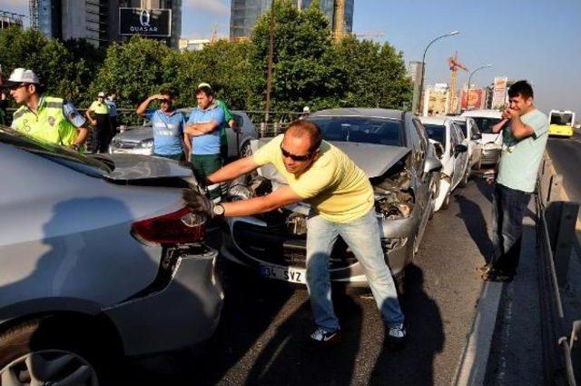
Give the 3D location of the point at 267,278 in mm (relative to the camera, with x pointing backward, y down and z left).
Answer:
(-4215, 692, 188)

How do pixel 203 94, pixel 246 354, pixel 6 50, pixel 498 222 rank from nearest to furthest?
pixel 246 354 < pixel 498 222 < pixel 203 94 < pixel 6 50

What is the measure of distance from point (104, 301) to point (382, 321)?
92.2 inches

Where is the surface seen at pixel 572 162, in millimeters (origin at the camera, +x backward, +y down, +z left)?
(-21531, -1279, -11683)

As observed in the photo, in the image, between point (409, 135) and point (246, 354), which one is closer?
point (246, 354)

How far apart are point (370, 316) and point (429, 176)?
101 inches

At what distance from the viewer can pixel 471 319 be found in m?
4.16

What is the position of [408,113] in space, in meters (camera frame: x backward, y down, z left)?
(-6.60, -1.00, -1.49)

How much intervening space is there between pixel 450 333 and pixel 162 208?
248 cm

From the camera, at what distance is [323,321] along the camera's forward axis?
358 cm

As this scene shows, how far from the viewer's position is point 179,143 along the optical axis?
21.4 ft

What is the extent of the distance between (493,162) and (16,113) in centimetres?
1332

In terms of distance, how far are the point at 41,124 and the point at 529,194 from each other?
14.2 feet

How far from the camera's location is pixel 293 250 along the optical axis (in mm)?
4121

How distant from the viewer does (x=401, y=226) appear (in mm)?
4125

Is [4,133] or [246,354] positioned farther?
[246,354]

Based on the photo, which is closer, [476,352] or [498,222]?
[476,352]

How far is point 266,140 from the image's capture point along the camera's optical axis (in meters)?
5.90

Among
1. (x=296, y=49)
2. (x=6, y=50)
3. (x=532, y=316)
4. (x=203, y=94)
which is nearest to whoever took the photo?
(x=532, y=316)

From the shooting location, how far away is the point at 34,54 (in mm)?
39969

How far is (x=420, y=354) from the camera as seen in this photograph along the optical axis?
11.5 ft

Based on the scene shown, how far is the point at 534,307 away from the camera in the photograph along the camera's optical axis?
4.45 meters

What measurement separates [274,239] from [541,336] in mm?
2140
